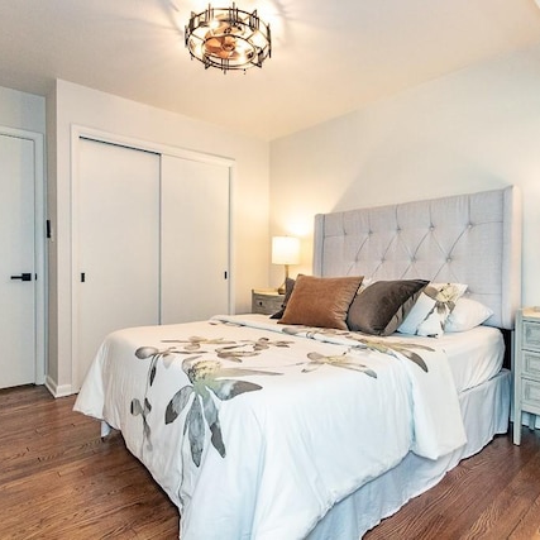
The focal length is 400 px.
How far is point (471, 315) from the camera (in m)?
2.326
